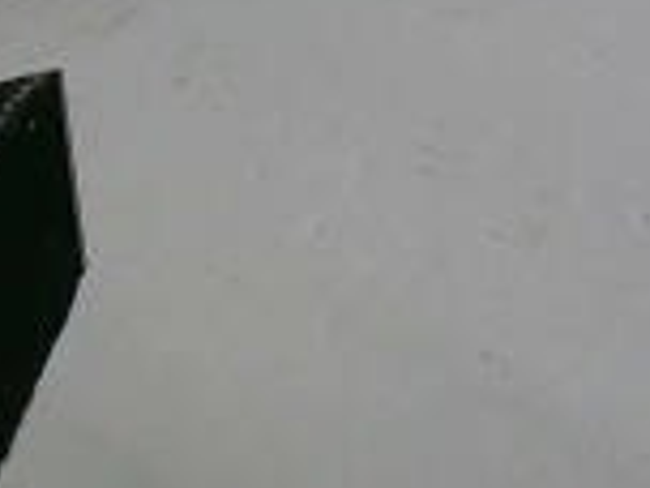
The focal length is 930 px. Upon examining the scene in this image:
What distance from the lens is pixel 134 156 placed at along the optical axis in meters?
0.28

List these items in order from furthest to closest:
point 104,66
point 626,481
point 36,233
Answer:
point 104,66, point 626,481, point 36,233

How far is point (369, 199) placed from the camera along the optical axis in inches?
10.26

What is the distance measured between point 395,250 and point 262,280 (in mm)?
36

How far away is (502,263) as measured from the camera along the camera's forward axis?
24.2 cm

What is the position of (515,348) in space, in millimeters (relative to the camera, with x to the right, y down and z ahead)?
(45, 25, 224)

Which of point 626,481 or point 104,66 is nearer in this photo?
point 626,481

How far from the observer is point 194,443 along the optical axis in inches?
8.35

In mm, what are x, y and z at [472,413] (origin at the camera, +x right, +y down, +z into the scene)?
(33, 38, 213)

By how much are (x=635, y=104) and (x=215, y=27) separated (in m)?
0.14

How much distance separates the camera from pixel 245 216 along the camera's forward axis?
10.19 inches

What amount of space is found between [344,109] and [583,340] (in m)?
0.11

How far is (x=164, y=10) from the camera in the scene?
1.083 ft

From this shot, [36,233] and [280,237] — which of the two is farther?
[280,237]

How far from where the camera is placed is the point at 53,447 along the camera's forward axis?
0.701 ft

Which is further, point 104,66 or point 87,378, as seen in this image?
point 104,66

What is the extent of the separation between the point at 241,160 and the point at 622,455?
133mm

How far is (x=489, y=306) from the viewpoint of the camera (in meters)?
0.23

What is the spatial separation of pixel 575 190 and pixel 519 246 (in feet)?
0.09

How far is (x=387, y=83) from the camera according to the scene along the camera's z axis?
11.63 inches

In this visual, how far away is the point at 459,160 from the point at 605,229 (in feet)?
0.15

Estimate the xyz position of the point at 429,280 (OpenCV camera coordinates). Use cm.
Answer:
(2.7, 0.9, 24.0)

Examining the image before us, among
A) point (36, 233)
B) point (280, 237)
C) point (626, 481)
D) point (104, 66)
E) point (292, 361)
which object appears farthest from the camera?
point (104, 66)
